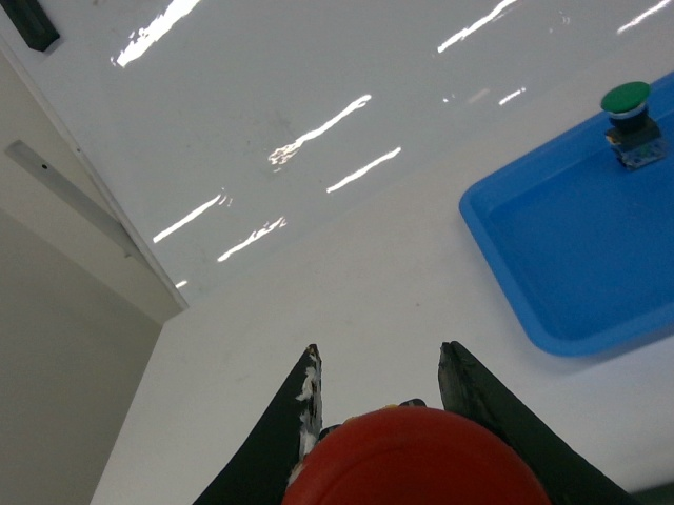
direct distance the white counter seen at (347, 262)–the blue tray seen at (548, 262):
27.9 cm
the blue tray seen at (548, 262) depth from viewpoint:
39.3 cm
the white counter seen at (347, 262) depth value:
59.9 cm
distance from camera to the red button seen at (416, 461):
6.1 cm
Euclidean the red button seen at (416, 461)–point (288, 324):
52.8 cm
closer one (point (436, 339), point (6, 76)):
point (436, 339)
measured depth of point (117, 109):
71.6 cm
